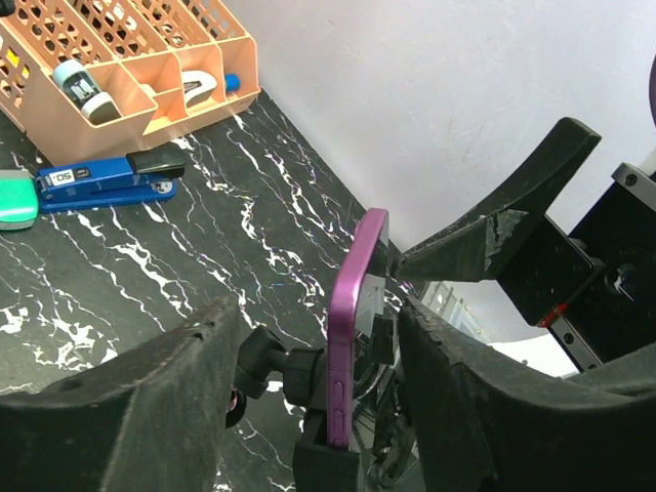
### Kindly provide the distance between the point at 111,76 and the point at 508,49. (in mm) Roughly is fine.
505mm

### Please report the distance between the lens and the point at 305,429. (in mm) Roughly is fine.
158mm

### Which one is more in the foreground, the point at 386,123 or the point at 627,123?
the point at 627,123

